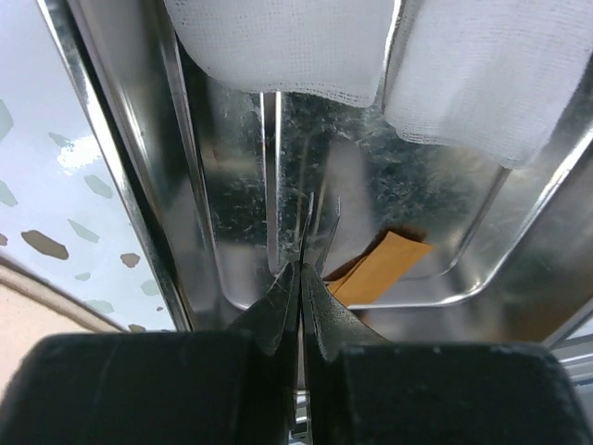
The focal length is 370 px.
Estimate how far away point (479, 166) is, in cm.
13.8
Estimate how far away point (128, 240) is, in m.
0.157
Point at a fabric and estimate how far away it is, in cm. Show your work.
Pixel: (316, 46)
Endpoints: (188, 53), (384, 53)
Apparent size = 384 - 188 = 196 px
Real size ≈ 4.7 cm
Distance from the camera = focal length * real size / apparent size = 370 * 4.7 / 196 = 8.9 cm
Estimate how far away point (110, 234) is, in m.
0.153
